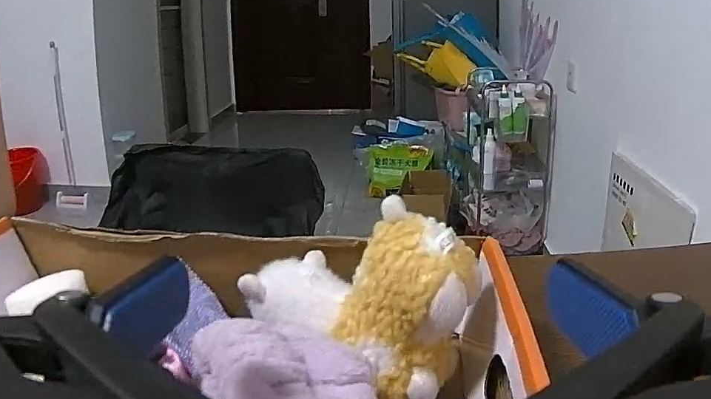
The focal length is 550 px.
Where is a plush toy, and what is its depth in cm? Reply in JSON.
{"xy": [415, 284], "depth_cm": 22.9}
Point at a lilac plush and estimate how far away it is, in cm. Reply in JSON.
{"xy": [255, 368], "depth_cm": 16.3}
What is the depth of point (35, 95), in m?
2.49
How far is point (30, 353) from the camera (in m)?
0.07
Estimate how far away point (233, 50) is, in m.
4.67
